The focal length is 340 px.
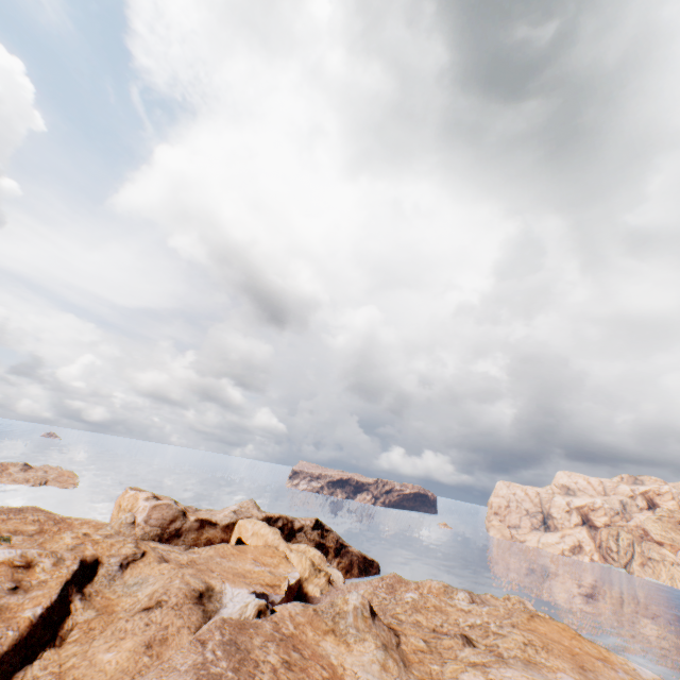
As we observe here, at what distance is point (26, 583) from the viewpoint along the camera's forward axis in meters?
23.4

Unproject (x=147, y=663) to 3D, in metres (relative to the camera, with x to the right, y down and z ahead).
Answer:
(-10.58, 17.75, 18.66)

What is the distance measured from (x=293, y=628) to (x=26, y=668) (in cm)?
1461

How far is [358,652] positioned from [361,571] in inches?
2213

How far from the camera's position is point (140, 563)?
101 feet

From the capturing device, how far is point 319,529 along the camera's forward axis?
7019cm

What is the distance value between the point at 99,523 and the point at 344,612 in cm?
4666

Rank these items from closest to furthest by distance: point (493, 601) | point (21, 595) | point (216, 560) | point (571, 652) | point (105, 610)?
point (21, 595)
point (105, 610)
point (571, 652)
point (216, 560)
point (493, 601)

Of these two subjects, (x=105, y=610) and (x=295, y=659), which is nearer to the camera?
(x=295, y=659)

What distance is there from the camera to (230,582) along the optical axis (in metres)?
27.2

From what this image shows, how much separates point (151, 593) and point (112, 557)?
8.86 m

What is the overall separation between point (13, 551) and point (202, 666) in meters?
19.9

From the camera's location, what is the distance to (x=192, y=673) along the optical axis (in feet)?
52.3

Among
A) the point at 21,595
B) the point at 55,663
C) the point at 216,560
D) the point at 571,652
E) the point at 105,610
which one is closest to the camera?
the point at 55,663

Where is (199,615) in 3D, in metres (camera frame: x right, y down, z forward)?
(-9.36, 18.33, 22.61)

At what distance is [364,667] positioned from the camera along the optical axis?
21109 millimetres

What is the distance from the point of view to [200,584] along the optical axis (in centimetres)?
2547

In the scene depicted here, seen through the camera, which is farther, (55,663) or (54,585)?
(54,585)

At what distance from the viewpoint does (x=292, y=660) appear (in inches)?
765

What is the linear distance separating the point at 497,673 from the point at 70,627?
27860mm

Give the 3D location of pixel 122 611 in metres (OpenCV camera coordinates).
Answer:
(-15.58, 19.46, 24.38)

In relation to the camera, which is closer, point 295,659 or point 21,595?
point 295,659

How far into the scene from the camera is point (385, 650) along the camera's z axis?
75.8 feet
